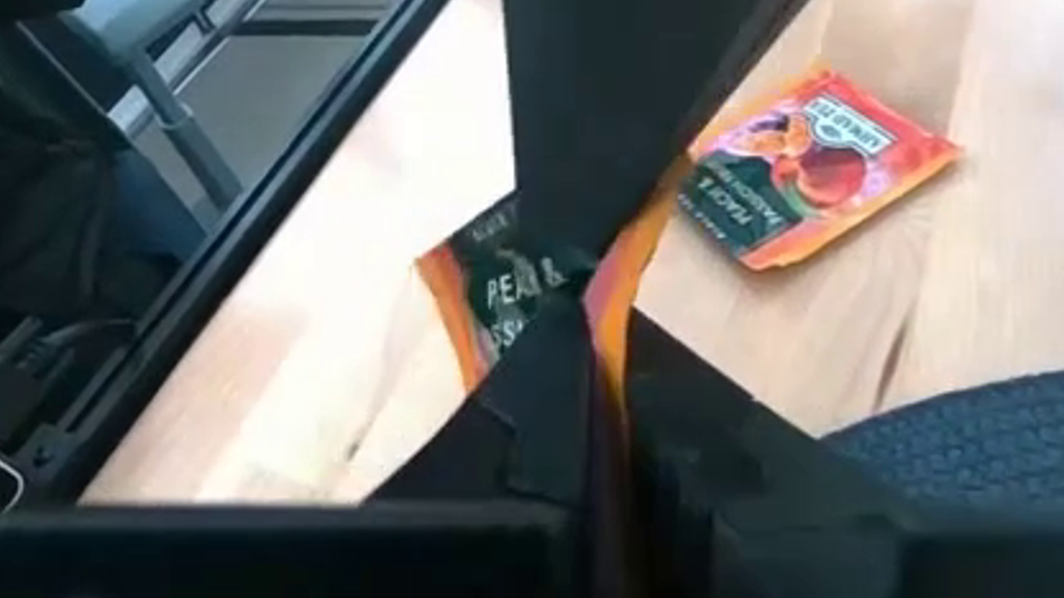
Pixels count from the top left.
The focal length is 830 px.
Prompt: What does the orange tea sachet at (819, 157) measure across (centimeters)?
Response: 7.3 cm.

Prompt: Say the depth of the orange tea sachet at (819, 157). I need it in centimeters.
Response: 26.2 cm.

